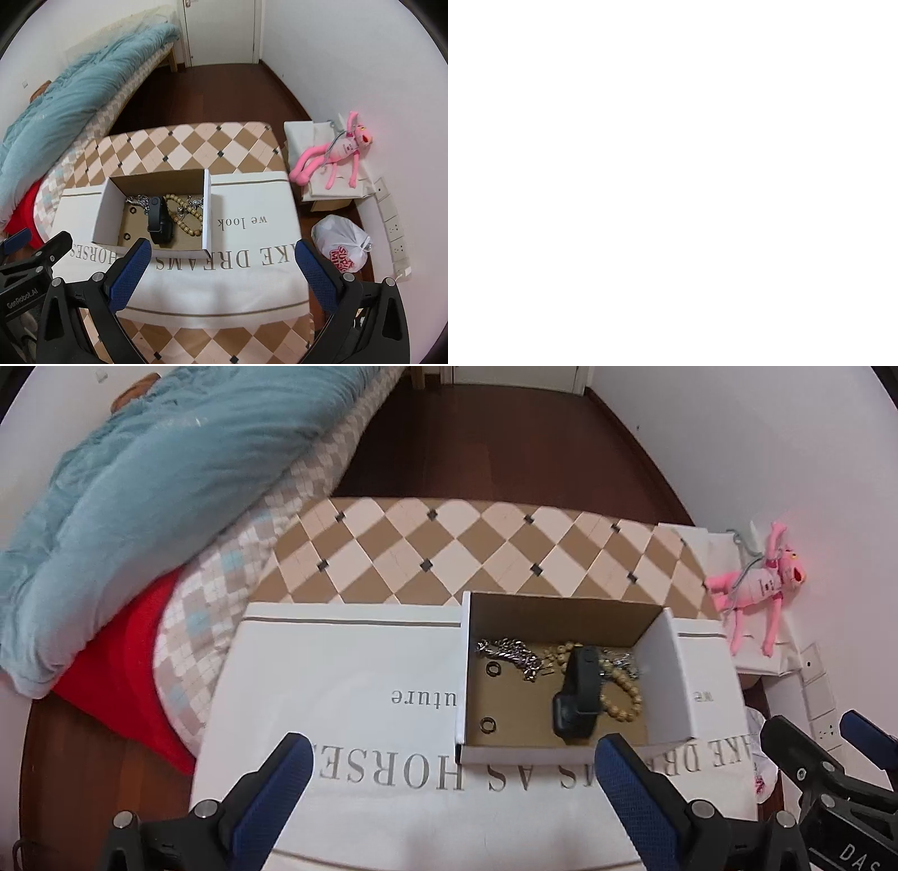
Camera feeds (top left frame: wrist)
what depth is the pink plush located at (332, 156) at
Report lengths in inches. Tell me briefly.
Answer:
Estimated at 24.9 inches.
Does the white bag located at (340, 246) sit beyond the 8 inches mark from the camera? (yes/no)
Answer:
Yes
the box located at (107, 212) further than 20 inches from cam
(yes/no)
Answer:
No
Which has more distance from the camera: the surface at (241, 300) or the surface at (212, 228)? Tell me briefly.
Answer:
Looks like the surface at (212, 228).
Judging from the image, how far is the beads located at (180, 222) from the box located at (107, 212) in inches? Tell me briefly.
Answer:
approx 5.1 inches
Tell me the distance between the camera and the surface at (219, 190). Report lengths in inches. Tell me briefly.
Answer:
It's 12.4 inches away.
